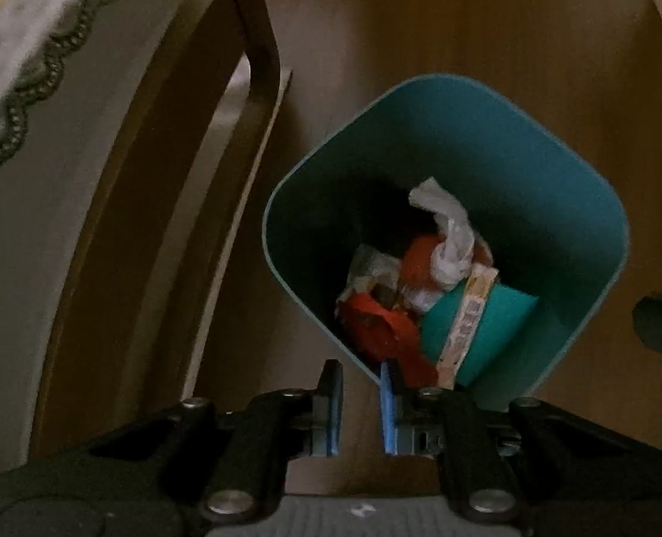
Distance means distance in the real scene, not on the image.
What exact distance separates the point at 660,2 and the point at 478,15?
474mm

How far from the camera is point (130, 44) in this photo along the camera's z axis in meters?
0.343

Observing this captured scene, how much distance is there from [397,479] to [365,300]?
0.262 metres

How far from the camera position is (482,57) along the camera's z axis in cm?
67.1

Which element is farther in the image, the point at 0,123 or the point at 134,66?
the point at 134,66

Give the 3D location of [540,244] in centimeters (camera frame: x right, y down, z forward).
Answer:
(20.9, -2.4, 41.3)

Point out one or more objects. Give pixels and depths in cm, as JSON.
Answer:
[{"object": "teal bin", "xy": [563, 201], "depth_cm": 34.0}]

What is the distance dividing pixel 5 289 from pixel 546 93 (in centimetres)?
76.1

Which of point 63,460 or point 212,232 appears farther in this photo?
point 212,232

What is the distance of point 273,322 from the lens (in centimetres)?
57.4

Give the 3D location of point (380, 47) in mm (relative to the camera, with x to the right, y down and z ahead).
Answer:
(78, -381, 698)

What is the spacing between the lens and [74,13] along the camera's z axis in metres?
0.241

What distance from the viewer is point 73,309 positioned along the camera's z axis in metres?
0.322

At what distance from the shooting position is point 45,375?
11.78 inches

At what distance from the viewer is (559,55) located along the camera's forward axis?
0.659m

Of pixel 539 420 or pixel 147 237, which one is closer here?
pixel 539 420

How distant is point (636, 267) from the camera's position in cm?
53.9

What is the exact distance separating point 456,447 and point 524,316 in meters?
0.409
